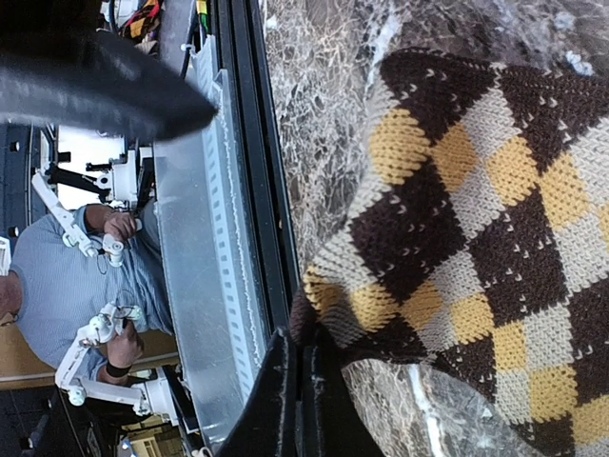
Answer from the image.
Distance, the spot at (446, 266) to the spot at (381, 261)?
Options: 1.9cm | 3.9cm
1.9cm
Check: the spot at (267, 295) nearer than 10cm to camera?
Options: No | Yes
No
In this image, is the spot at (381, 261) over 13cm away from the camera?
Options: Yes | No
No
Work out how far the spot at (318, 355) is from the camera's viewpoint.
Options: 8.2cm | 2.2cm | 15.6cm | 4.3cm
8.2cm
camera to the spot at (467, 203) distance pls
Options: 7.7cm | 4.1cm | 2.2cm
7.7cm
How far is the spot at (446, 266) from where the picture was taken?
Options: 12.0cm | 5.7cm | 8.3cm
8.3cm
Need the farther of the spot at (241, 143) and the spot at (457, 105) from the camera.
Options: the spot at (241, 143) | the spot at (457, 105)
the spot at (241, 143)
